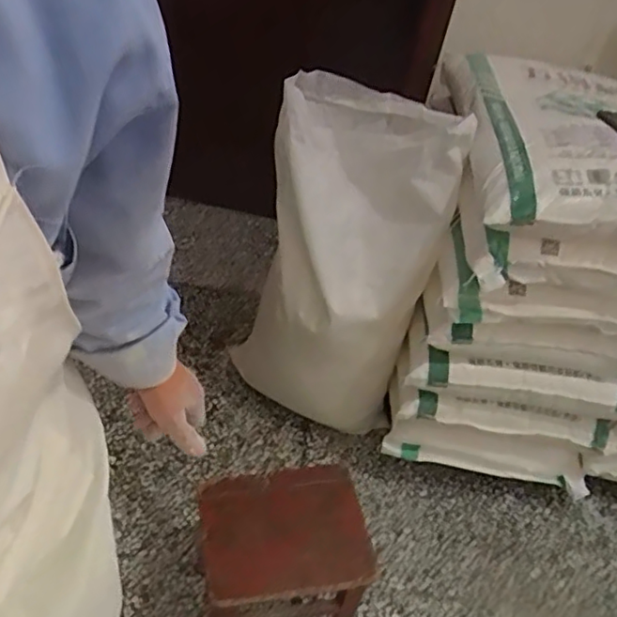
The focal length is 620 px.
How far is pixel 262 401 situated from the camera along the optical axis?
1.556 meters

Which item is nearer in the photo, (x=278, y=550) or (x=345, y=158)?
(x=278, y=550)

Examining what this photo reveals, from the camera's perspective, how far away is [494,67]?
1114 mm

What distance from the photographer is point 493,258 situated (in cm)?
102.7

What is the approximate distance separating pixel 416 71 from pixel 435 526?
3.511ft

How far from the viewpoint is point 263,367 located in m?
1.482

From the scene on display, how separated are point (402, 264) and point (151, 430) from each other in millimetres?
651

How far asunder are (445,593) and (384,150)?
0.898 m

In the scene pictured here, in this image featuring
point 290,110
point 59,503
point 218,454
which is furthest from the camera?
point 218,454

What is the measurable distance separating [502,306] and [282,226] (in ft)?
1.498

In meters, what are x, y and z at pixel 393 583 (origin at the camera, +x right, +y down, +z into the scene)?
(0.174, 0.566, 1.266)

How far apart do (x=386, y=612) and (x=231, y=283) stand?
3.194 ft

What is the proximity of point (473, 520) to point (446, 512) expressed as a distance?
0.218ft

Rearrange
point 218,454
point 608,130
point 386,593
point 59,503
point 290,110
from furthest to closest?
point 218,454
point 386,593
point 290,110
point 608,130
point 59,503

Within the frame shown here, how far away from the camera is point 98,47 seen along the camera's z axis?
22.5 cm

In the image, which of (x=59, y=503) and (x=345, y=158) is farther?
(x=345, y=158)

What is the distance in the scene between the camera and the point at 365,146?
1.141m

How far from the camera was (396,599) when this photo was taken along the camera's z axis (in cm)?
124.4

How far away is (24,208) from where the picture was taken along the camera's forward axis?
0.776 feet

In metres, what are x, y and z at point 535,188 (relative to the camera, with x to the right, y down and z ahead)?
(0.349, -0.185, 0.951)

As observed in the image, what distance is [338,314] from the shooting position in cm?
121.3

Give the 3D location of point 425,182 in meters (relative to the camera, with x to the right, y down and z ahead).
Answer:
(0.210, -0.225, 1.104)

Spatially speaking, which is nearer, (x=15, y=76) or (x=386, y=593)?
(x=15, y=76)
